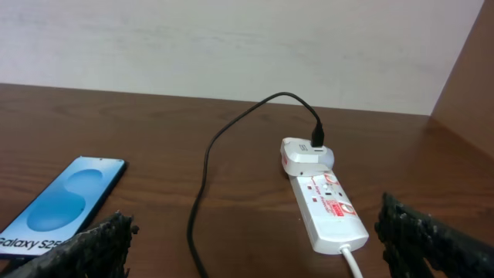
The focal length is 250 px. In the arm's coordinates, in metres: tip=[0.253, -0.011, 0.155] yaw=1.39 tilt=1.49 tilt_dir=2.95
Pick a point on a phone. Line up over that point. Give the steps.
Phone: pixel (62, 209)
Where the gripper would land: below the picture
Error right in the picture: about -0.183 m
Error up in the picture: about 0.130 m
Picture right, in the arm's axes = (cos(yaw), sin(yaw)) = (cos(1.39), sin(1.39)) = (0.180, 0.984)
Picture up, in the arm's axes = (-sin(yaw), cos(yaw)) = (-0.984, 0.180)
Move = error right * picture right + error up * picture up = -0.183 * (0.180, 0.984) + 0.130 * (-0.984, 0.180) = (-0.161, -0.157) m
Goal = tip + move = (0.253, -0.011) + (-0.161, -0.157) = (0.092, -0.168) m
Length of the move = sqrt((-0.161)^2 + (-0.157)^2) = 0.225 m
Lined up already (within 0.02 m)? 0.225 >= 0.02, so no
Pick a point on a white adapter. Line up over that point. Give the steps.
White adapter: pixel (335, 227)
Where the gripper would land: below the picture
Error right in the picture: about 0.114 m
Error up in the picture: about 0.126 m
Picture right, in the arm's axes = (cos(yaw), sin(yaw)) = (cos(1.39), sin(1.39)) = (0.180, 0.984)
Picture up, in the arm's axes = (-sin(yaw), cos(yaw)) = (-0.984, 0.180)
Move = error right * picture right + error up * picture up = 0.114 * (0.180, 0.984) + 0.126 * (-0.984, 0.180) = (-0.103, 0.135) m
Goal = tip + move = (0.253, -0.011) + (-0.103, 0.135) = (0.150, 0.124) m
Length of the move = sqrt((-0.103)^2 + 0.135^2) = 0.170 m
Lined up already (within 0.02 m)? 0.170 >= 0.02, so no
